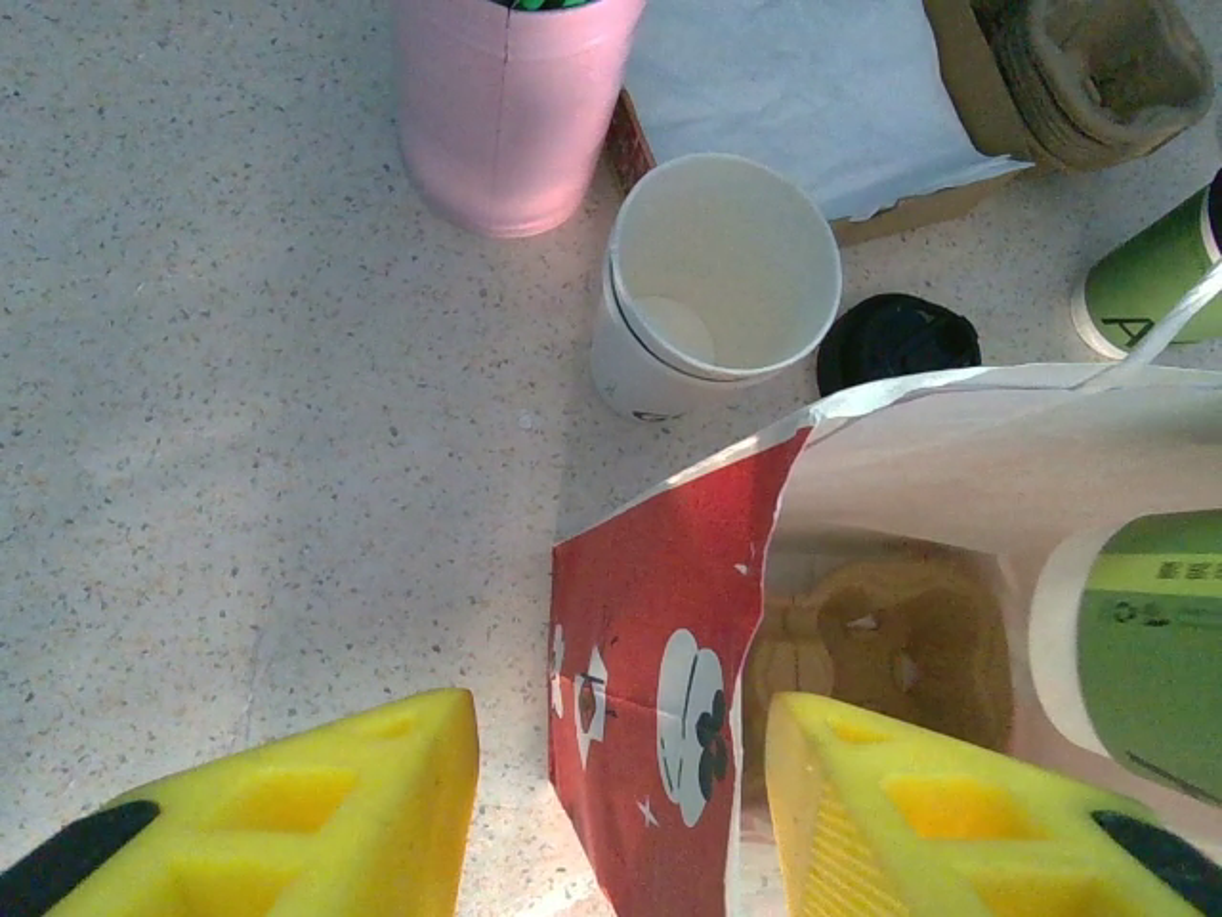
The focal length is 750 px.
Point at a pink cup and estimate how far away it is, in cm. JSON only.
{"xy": [506, 96], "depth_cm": 28.2}
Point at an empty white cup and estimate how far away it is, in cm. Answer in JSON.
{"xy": [716, 277], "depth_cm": 33.6}
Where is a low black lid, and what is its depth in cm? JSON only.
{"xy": [898, 346], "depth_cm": 38.8}
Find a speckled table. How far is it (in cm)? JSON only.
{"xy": [230, 383], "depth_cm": 35.0}
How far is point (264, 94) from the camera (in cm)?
38.2
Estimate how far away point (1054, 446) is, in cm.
16.7
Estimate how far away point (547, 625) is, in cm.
35.6
